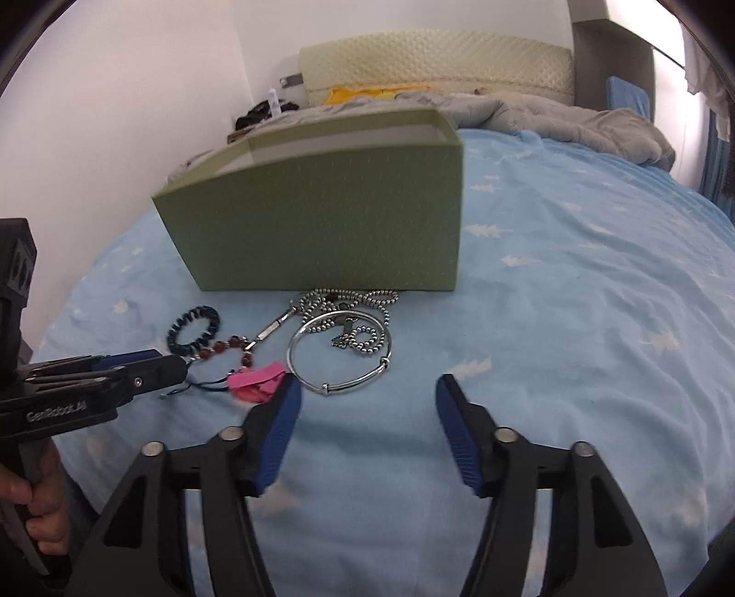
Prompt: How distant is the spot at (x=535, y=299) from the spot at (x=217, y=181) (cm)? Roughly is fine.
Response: roughly 24 cm

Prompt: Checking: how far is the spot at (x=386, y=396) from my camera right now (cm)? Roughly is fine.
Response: The spot at (x=386, y=396) sits about 15 cm away.

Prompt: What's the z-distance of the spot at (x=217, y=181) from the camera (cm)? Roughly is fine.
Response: 16 cm or so.

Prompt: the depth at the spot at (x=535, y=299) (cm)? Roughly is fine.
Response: It's about 18 cm away.

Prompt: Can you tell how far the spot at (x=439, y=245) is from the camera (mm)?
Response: Around 173 mm.

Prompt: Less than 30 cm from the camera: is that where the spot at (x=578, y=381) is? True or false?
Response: true

